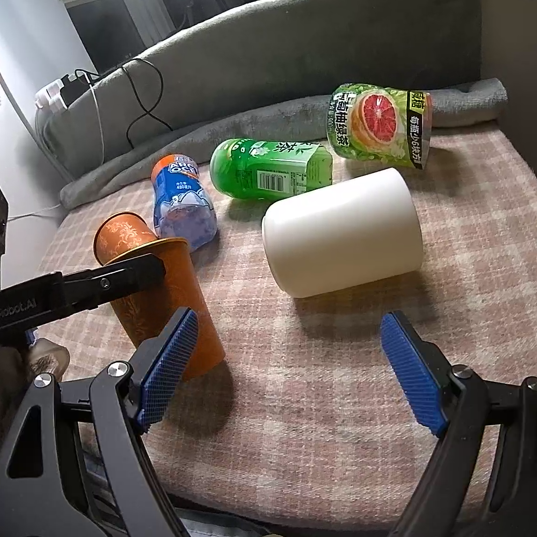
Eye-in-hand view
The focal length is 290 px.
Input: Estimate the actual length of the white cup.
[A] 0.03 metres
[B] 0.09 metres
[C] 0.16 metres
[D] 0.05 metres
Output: B
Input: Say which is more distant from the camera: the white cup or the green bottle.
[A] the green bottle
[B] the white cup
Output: A
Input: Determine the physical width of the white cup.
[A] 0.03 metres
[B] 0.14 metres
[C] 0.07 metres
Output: C
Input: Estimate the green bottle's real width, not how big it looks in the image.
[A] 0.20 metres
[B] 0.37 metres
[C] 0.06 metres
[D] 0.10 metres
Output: C
